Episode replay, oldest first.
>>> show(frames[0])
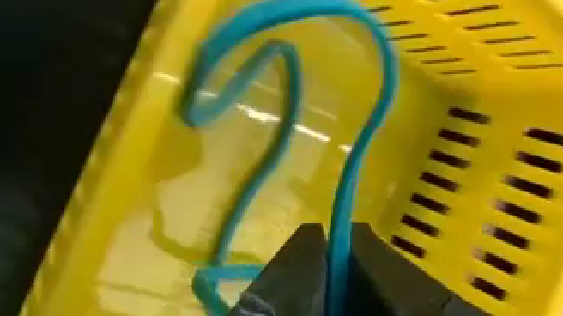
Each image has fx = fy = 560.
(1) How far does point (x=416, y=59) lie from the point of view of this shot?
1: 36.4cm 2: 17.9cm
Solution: 2
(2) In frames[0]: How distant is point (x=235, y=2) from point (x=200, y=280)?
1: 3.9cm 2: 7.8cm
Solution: 2
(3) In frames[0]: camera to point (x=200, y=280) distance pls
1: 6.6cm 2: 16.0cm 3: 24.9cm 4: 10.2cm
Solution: 2
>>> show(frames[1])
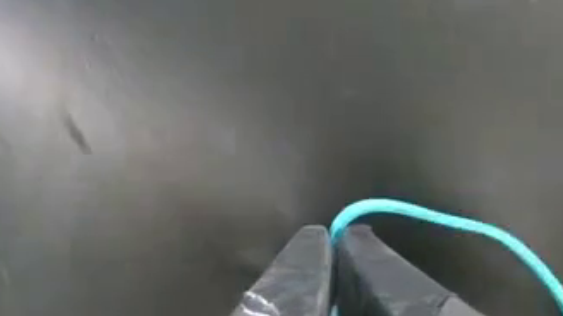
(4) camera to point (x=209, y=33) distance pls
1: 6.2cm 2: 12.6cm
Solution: 2
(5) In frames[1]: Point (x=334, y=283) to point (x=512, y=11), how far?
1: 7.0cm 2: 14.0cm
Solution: 1
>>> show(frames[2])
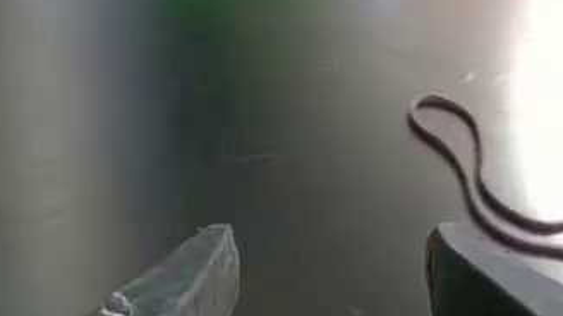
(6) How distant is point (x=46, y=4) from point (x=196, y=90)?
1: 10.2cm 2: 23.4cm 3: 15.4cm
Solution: 1
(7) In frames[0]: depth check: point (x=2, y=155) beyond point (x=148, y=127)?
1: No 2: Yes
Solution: 2
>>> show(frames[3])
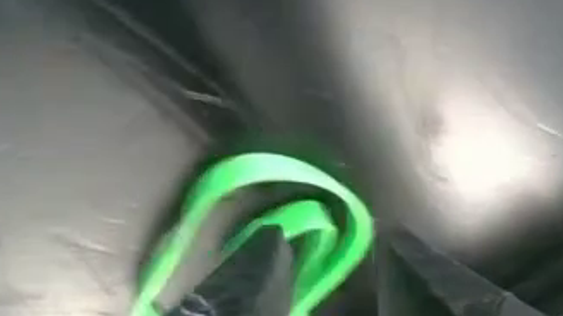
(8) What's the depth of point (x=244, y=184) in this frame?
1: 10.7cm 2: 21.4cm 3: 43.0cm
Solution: 1
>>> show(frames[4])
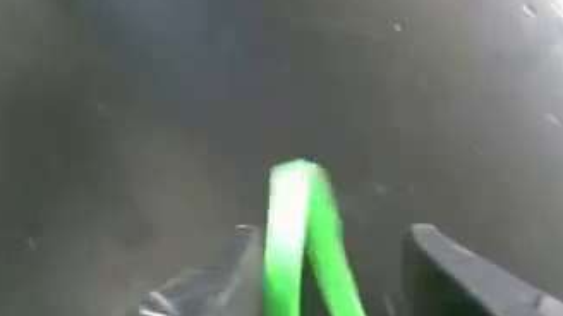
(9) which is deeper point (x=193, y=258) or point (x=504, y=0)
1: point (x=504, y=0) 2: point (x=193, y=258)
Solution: 1
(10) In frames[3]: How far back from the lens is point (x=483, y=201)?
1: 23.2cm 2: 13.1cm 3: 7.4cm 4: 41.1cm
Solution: 2
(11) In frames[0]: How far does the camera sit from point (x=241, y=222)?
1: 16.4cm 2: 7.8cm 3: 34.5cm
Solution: 1
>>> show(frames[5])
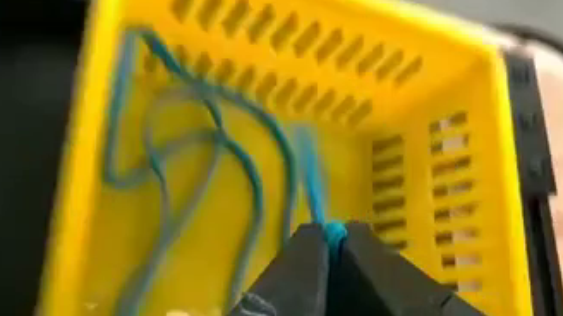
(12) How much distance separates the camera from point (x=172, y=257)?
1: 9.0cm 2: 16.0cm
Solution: 2
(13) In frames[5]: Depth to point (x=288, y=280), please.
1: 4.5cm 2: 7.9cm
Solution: 2
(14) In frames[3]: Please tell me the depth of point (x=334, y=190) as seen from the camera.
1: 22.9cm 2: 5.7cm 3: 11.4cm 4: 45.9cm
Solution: 3
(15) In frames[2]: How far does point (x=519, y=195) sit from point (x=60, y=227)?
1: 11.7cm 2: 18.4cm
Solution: 2
